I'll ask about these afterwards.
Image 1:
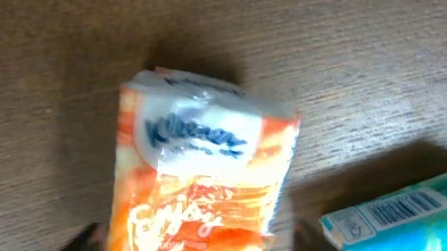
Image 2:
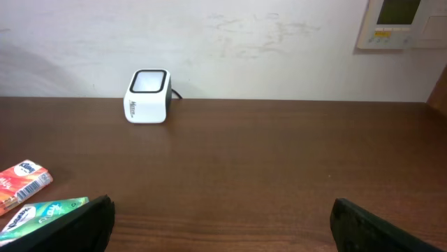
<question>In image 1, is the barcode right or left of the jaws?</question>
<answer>right</answer>
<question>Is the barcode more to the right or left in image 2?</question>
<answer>left</answer>
